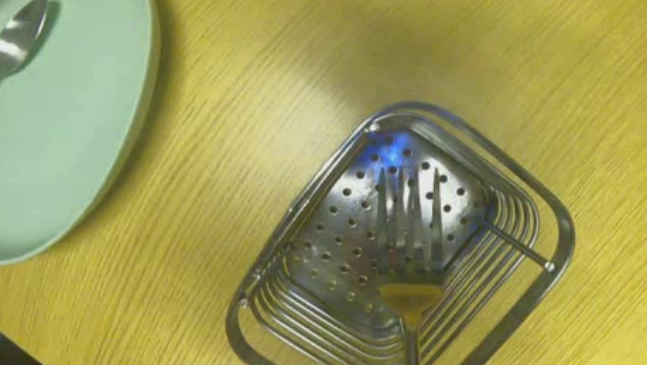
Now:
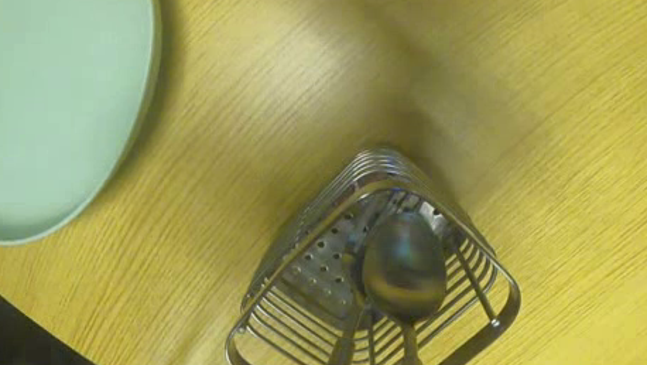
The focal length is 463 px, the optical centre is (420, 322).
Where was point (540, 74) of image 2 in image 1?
[539, 44]
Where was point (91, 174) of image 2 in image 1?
[89, 185]
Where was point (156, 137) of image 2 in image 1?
[156, 144]
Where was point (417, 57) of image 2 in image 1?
[413, 39]
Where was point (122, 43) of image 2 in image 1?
[116, 55]
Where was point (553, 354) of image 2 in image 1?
[611, 351]
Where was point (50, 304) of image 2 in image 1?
[57, 342]
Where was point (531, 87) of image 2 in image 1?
[534, 57]
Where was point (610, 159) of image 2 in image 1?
[630, 124]
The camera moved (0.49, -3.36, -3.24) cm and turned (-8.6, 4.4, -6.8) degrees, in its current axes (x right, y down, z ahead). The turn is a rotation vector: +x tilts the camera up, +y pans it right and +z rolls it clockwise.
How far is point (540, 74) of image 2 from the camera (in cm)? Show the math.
Match in image 1: (539, 44)
Lens distortion: too large to triangulate
Estimated depth: about 19.8 cm
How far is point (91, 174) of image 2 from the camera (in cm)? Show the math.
Match in image 1: (89, 185)
Lens distortion: too large to triangulate
Estimated depth: about 18.8 cm
